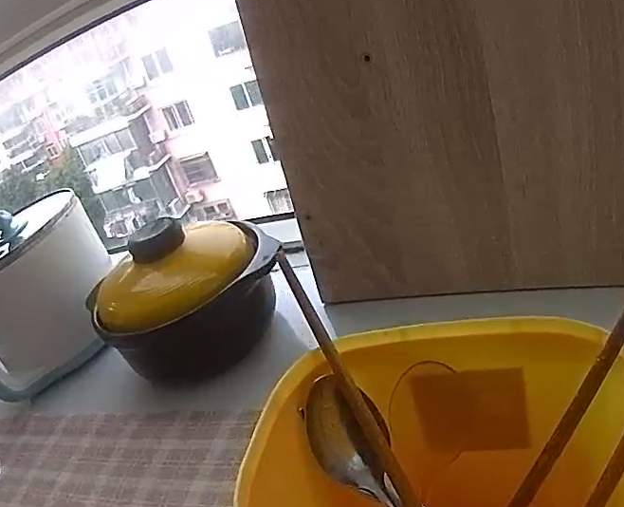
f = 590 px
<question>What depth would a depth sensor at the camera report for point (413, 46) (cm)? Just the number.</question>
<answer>40.5</answer>
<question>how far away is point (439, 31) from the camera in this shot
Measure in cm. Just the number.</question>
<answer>39.4</answer>
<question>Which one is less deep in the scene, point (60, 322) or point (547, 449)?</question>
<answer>point (547, 449)</answer>
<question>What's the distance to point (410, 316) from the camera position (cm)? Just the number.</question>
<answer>47.8</answer>
